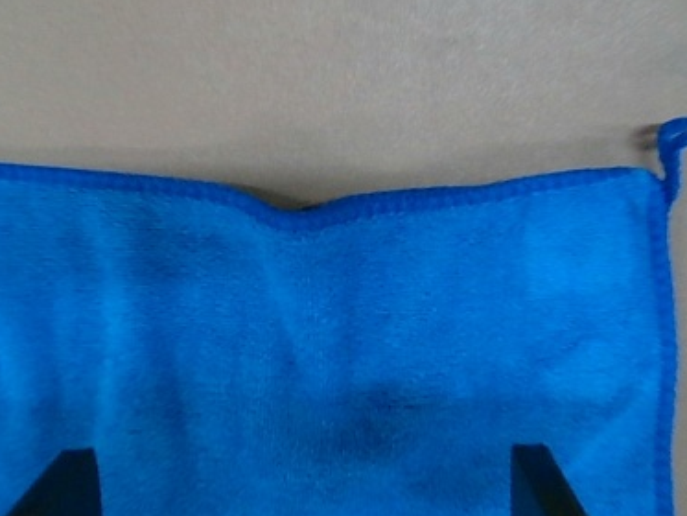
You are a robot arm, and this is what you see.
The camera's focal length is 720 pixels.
viewer distance to the spot at (356, 52) ... 19.7 centimetres.
the spot at (454, 13) z-depth ... 19.4 centimetres.
the spot at (19, 443) vs the spot at (74, 485) closest ... The spot at (74, 485).
depth at the spot at (595, 398) ... 21.0 centimetres.
